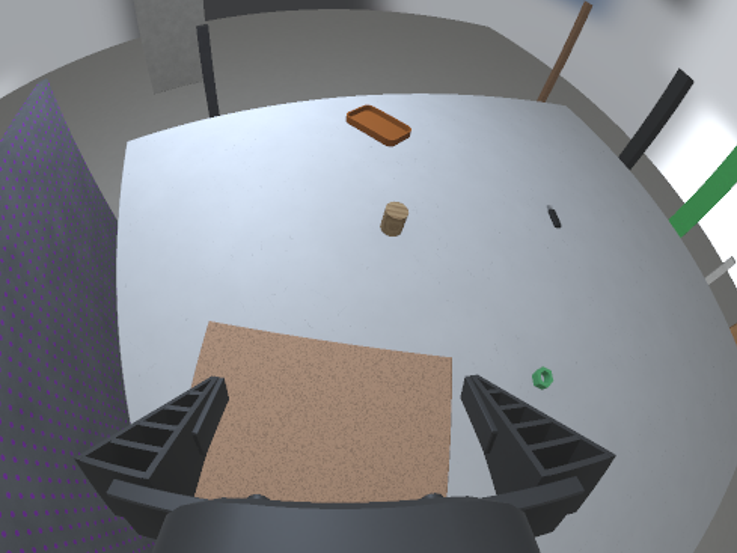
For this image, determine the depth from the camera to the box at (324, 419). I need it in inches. I'd say 10.3 inches.
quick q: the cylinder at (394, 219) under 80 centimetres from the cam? yes
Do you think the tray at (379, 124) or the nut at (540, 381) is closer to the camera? The nut is in front.
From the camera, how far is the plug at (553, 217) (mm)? The camera is 570 millimetres from the plug at (553, 217).
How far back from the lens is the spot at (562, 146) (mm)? It's about 763 millimetres away.
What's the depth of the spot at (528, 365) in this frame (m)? Approximately 0.410 metres.
